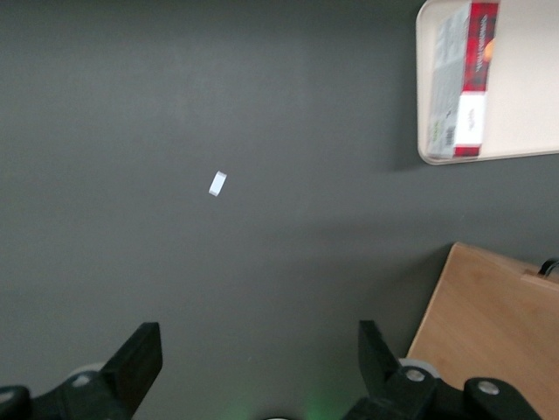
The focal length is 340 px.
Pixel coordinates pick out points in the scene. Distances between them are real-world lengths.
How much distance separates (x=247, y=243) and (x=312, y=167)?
0.597 ft

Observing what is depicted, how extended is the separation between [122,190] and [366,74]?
0.468 m

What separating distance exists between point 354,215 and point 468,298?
0.230 metres

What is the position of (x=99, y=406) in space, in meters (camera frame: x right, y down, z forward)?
(-0.048, 0.051, 0.089)

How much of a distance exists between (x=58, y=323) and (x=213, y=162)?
1.447 feet

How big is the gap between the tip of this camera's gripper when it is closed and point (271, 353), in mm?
563

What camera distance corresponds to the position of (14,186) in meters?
0.596

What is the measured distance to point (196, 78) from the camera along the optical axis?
1.846 feet

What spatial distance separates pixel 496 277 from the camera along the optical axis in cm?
50.5

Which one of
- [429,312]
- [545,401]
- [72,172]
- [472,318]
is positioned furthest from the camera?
[429,312]

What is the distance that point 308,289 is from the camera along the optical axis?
2.132ft

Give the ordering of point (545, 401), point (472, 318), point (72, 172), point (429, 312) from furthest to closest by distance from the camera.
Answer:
point (429, 312)
point (72, 172)
point (472, 318)
point (545, 401)

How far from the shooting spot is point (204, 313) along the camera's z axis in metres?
0.657

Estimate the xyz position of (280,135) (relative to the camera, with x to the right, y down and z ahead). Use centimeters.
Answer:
(-0.2, -13.7, 58.6)

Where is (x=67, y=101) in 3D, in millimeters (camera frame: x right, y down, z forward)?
(-361, -189, 567)

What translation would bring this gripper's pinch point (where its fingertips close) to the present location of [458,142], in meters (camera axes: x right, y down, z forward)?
(0.272, -0.158, 0.330)

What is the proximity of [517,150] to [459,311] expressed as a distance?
301 mm

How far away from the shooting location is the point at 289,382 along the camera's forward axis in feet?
2.277

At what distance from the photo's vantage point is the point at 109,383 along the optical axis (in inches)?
4.34

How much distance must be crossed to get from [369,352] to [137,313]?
0.631m

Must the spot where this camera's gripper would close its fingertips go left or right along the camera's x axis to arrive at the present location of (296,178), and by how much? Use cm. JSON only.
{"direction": "right", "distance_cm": 3.8}

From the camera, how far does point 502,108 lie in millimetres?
581

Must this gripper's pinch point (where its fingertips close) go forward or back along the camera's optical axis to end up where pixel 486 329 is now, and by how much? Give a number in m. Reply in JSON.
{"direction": "forward", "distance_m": 0.328}

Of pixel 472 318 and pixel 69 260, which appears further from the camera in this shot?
pixel 69 260

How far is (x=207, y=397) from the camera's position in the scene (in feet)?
2.290

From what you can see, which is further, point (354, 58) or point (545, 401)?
point (354, 58)

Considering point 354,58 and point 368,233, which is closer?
point 354,58
